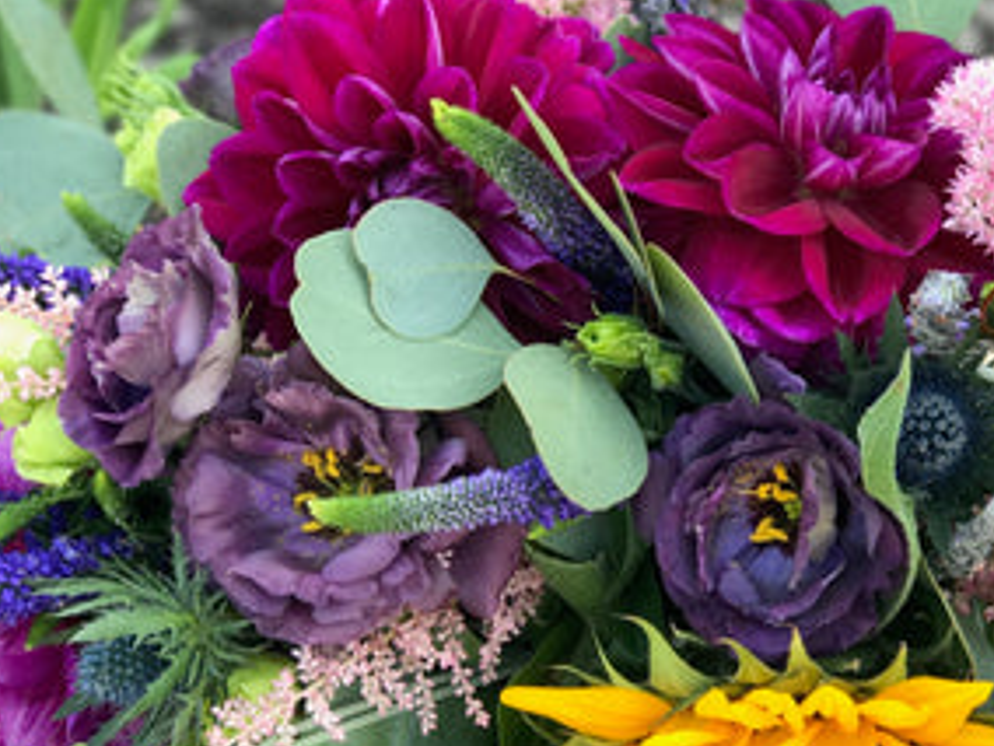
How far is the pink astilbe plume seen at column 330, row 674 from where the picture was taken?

50.7 centimetres

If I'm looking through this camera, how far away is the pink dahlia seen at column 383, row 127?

49.8 centimetres

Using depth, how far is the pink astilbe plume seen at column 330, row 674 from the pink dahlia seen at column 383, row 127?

10.9 centimetres

